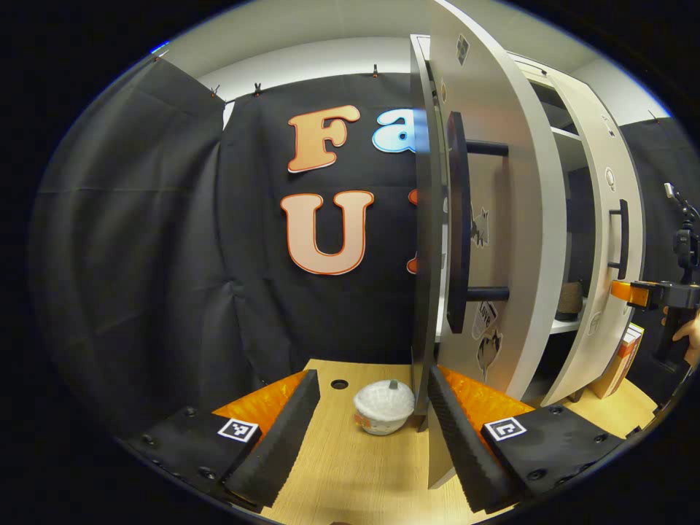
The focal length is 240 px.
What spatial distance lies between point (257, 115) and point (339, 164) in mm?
522

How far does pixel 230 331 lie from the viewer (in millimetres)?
859

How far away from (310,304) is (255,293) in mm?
238

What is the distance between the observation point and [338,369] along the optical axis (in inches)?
32.38

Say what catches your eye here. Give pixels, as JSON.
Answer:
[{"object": "white lidded bowl", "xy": [384, 408]}, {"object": "cardboard box", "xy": [625, 357]}, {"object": "wooden table", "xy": [359, 474]}]

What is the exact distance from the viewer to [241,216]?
86.1cm

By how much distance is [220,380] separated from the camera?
0.784 metres

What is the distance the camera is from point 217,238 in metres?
0.852

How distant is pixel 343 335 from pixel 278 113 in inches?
44.37

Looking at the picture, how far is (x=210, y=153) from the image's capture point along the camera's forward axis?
77.5cm

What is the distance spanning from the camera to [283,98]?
2.541 ft

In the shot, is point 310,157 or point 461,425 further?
point 310,157

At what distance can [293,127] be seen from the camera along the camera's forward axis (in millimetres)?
791

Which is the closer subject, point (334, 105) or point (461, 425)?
point (461, 425)

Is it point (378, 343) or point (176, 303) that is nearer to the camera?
point (176, 303)

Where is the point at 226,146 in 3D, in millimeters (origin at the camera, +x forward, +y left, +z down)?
(805, 562, -576)

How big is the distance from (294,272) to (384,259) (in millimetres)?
354

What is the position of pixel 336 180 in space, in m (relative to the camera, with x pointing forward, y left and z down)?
(0.796, 0.054, -0.336)
